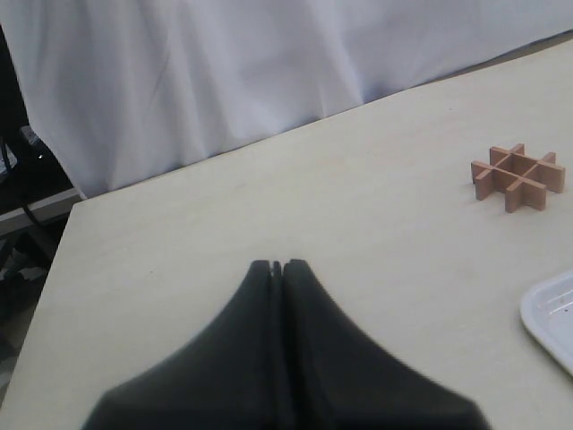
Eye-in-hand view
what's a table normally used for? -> it's used for putting things on, like when you eat or work.
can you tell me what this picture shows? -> a dark gripper points out over a pale tabletop with a brown crisscross wooden piece and the edge of a white tray-like item on the right, and a light curtain behind.
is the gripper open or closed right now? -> closed, or very nearly
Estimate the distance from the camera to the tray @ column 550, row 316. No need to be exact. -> about 33 cm
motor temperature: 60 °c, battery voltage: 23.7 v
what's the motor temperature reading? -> the motor temperature is 60 °c.
